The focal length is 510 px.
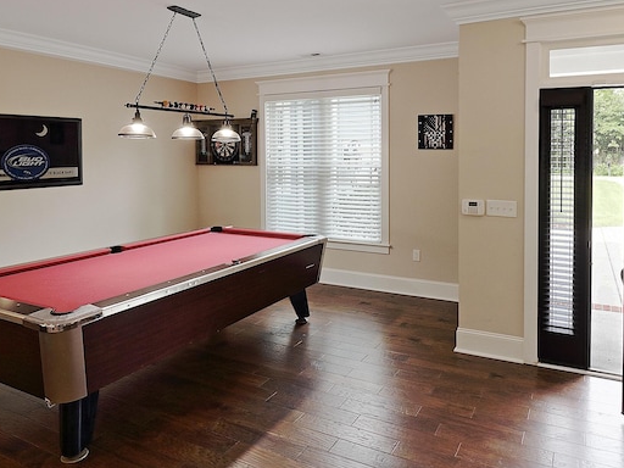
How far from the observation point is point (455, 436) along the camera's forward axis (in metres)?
2.85

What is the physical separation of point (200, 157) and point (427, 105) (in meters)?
3.09

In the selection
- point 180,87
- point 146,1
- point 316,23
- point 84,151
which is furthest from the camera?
point 180,87

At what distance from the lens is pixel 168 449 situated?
2714 millimetres

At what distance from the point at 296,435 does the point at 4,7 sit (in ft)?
12.0

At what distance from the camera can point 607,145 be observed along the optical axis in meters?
3.98

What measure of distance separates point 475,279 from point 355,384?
1283mm

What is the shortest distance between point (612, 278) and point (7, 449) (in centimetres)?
540

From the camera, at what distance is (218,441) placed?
2793 millimetres

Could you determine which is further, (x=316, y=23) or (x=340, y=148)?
(x=340, y=148)

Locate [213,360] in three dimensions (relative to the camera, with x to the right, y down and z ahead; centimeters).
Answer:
(-75, 96, 390)

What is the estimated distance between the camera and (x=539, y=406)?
3216mm

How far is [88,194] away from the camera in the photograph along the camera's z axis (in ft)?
17.4

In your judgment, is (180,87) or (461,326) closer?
(461,326)

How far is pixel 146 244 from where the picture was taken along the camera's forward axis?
417cm

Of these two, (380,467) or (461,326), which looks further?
(461,326)

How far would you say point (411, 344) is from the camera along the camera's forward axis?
423 cm

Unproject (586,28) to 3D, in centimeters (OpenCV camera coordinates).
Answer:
(185, -139, 345)

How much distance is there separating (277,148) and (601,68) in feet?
12.2

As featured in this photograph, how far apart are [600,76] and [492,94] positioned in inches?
26.7

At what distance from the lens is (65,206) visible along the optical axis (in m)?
5.07

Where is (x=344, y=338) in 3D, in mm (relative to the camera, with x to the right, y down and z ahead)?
(272, 884, 4370)

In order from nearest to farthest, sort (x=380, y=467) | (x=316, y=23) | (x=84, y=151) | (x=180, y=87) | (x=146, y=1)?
(x=380, y=467) → (x=146, y=1) → (x=316, y=23) → (x=84, y=151) → (x=180, y=87)
